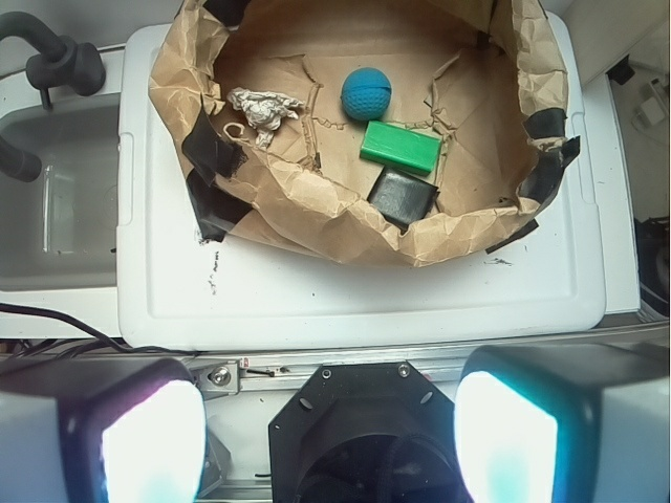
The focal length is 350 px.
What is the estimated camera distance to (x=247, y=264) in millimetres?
287

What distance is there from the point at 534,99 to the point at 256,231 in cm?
18.9

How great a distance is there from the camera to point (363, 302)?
280 millimetres

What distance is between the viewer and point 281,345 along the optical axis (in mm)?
281

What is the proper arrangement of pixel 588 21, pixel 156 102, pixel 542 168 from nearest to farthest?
1. pixel 542 168
2. pixel 156 102
3. pixel 588 21

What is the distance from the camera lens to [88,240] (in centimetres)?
29.9

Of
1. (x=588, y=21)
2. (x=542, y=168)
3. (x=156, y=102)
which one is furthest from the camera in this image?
(x=588, y=21)

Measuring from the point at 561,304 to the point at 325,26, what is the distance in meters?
0.31

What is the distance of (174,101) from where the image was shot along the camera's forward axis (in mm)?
198

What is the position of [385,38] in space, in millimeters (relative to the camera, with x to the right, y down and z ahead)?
(59, -193, 296)

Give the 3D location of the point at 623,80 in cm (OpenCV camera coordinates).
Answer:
(28.2, -16.4, 28.5)

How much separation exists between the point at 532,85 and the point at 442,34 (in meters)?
0.13

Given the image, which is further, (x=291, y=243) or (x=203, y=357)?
(x=203, y=357)

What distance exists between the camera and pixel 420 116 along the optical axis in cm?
29.5

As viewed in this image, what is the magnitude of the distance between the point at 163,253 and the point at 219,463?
17.9 cm

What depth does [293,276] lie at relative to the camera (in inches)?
11.20

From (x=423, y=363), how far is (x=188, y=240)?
0.716ft

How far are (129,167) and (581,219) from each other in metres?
0.39

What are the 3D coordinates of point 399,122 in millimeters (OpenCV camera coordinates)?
(70, -116, 296)

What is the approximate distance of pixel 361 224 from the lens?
0.558 ft

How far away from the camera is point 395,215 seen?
0.27 metres

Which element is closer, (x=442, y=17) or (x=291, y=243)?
(x=291, y=243)

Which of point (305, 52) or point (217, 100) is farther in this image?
point (305, 52)
